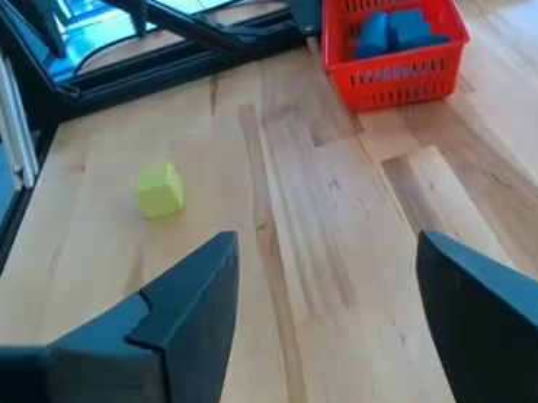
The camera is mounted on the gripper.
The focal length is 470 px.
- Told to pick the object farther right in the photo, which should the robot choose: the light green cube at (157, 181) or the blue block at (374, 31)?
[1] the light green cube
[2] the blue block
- [2] the blue block
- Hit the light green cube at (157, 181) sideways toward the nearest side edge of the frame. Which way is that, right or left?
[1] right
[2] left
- [2] left
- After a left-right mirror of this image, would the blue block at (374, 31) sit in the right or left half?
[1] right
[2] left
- [2] left
